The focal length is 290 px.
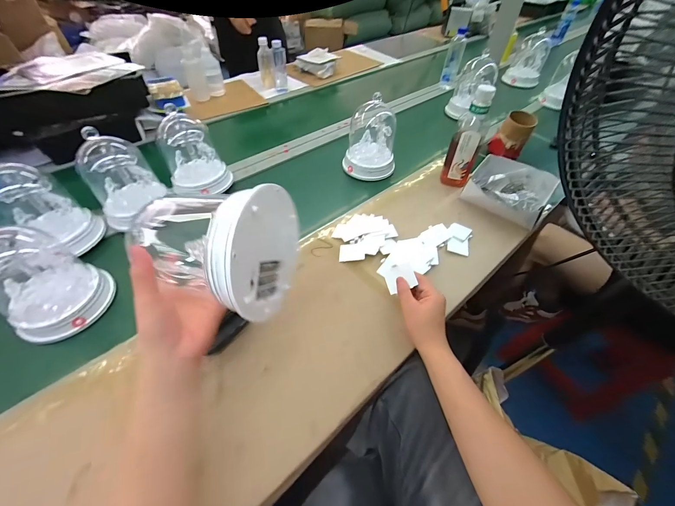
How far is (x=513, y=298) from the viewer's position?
121.4 cm

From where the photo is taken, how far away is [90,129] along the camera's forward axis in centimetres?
57.3

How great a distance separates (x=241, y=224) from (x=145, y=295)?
132 mm

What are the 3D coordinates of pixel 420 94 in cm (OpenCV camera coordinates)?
(41.7, -80.1, 144.1)

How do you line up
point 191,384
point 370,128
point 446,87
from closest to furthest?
1. point 191,384
2. point 370,128
3. point 446,87

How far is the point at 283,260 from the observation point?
0.374 metres

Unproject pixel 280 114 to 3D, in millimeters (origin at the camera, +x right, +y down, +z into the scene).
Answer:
(-285, -688, 1419)

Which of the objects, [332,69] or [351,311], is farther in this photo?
[332,69]

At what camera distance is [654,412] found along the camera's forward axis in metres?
1.030

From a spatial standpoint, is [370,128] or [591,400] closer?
[370,128]

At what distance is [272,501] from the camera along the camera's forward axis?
1.225 ft

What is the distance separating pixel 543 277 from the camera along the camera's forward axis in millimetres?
1020

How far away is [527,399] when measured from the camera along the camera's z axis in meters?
1.183

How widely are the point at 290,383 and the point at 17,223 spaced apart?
2.111 ft

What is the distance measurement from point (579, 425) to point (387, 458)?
3.667ft

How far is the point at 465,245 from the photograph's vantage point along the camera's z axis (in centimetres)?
65.7

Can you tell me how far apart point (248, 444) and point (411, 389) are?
259 mm

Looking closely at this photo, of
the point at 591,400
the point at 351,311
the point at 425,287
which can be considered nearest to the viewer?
the point at 425,287

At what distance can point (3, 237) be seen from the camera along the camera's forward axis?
1.480ft

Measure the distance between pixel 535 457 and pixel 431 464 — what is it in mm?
141

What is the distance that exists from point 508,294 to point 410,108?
1.058 metres

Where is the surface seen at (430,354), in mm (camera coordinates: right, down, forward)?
(148, 161, 451)

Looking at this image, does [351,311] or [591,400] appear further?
[591,400]
